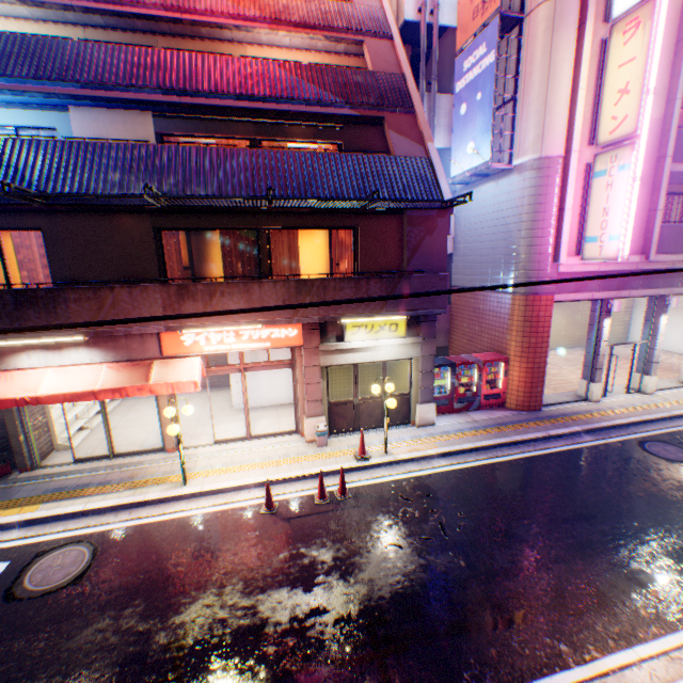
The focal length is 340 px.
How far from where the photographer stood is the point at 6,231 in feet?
28.8

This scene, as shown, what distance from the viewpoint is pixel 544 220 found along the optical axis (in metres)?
11.7

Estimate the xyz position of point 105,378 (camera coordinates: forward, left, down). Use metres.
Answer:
(9.30, 6.44, 1.00)

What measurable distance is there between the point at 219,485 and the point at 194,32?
14.7 m

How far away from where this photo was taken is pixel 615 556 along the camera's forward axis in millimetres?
7008

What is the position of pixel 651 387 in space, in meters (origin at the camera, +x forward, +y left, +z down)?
(14.53, -13.19, 1.98)

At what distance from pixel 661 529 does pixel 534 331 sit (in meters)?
6.72

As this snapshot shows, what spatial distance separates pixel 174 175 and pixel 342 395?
9866mm

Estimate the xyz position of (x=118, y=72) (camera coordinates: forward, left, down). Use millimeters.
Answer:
(9438, 6149, -7447)

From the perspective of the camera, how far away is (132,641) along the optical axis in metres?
5.64

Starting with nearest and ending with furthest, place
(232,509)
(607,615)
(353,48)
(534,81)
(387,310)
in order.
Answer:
(607,615) < (232,509) < (387,310) < (534,81) < (353,48)

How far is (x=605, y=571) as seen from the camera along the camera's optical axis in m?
6.68

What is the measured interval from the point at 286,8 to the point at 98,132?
25.5ft

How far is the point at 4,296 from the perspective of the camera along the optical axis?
785 centimetres

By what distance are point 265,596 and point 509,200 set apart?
549 inches

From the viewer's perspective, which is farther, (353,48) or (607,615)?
(353,48)

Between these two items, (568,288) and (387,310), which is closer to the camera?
(387,310)

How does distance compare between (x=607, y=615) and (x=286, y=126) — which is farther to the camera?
(x=286, y=126)

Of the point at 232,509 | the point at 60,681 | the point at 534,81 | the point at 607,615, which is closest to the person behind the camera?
the point at 60,681

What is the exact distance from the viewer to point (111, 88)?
922 cm

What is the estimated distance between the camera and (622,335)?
2331 cm

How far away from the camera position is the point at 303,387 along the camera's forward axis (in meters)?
11.4

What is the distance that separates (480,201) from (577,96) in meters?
4.26
